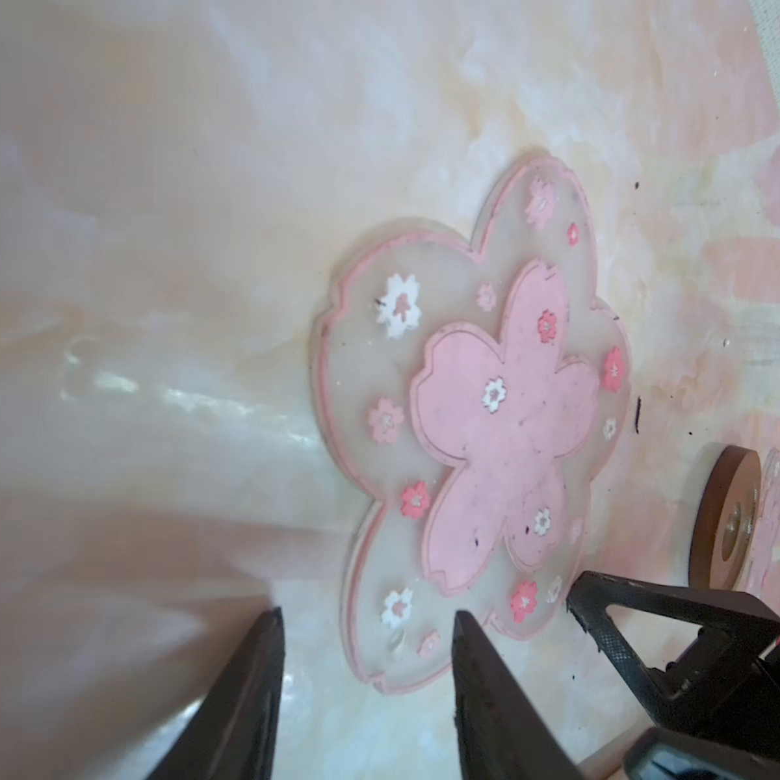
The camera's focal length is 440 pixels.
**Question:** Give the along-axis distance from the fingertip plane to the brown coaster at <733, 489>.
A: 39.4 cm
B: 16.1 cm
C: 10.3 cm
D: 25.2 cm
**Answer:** B

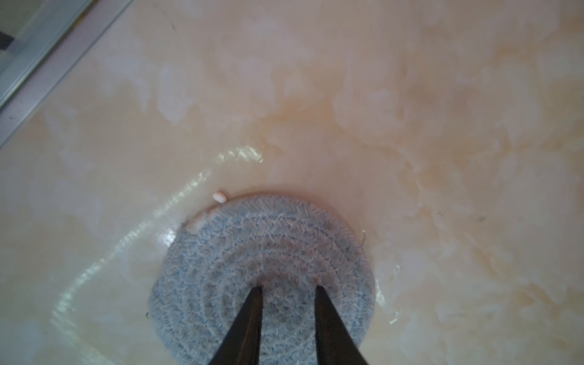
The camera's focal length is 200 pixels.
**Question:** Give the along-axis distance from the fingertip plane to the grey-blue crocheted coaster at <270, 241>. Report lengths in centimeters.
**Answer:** 0.9 cm

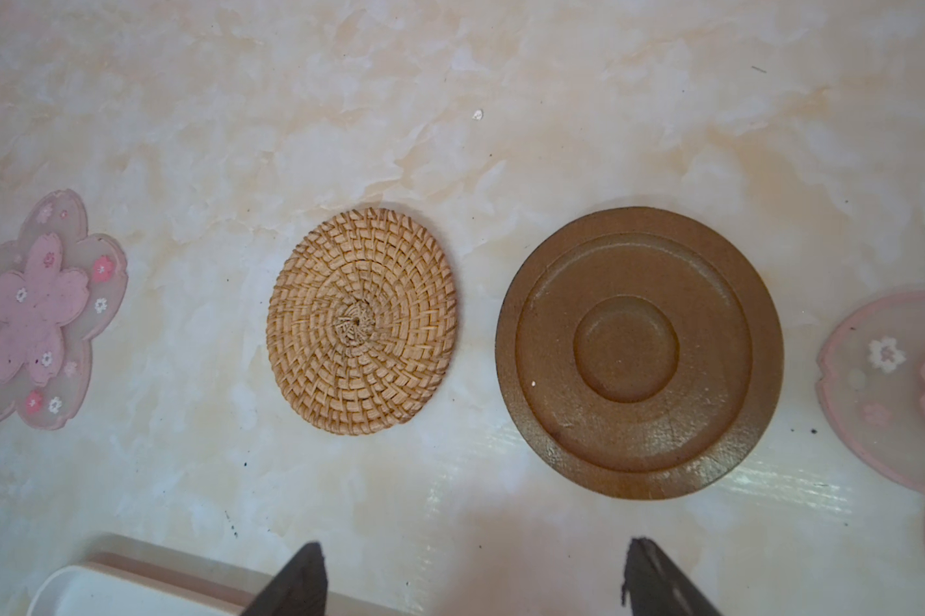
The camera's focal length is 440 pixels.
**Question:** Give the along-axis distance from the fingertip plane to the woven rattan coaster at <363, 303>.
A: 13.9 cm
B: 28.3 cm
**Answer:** A

